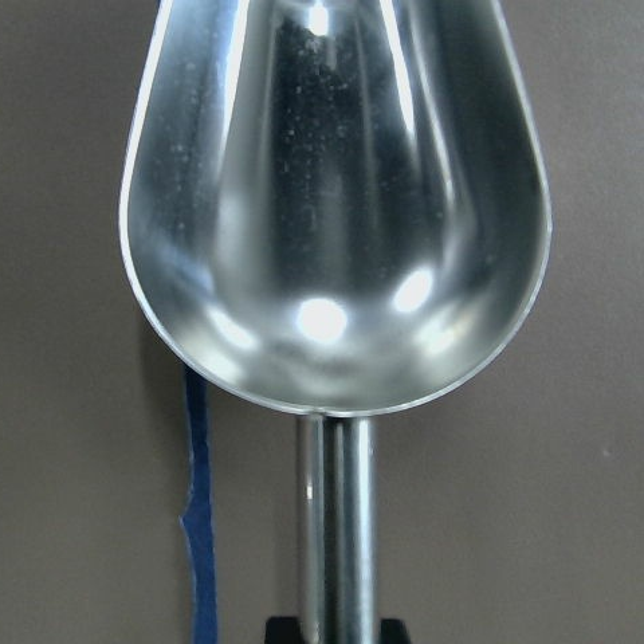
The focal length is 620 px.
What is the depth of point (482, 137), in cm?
15.1
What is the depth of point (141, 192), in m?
0.140
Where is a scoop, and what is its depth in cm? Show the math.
Location: (337, 201)
Endpoints: (150, 321), (521, 321)
Size in pixels = 521 - 150 = 371 px
Physical size ≈ 8.2 cm
Distance from the camera = focal length × physical size / size in pixels = 620 × 8.2 / 371 = 13.7 cm
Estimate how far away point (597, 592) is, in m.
0.186
